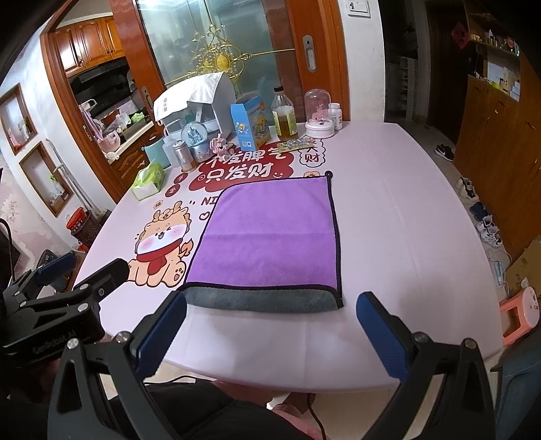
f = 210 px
| the spot at [313, 269] vs the spot at [219, 123] farther | the spot at [219, 123] |
| the spot at [419, 272] depth from viewpoint | 30 centimetres |
| true distance the spot at [201, 293] to the spot at [239, 201] | 25 centimetres |
| the spot at [379, 78] z-depth | 57 centimetres |
| the spot at [201, 293] distance to camera | 34 centimetres |
| depth to the spot at [239, 201] | 50 centimetres |
| distance camera to the spot at [218, 370] | 27 centimetres |
